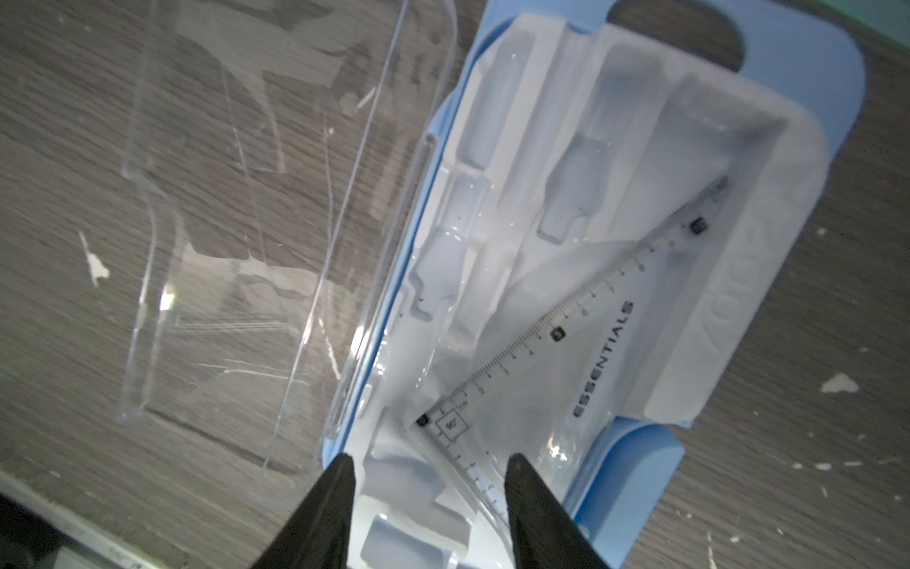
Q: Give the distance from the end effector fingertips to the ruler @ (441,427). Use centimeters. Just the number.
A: 1.5
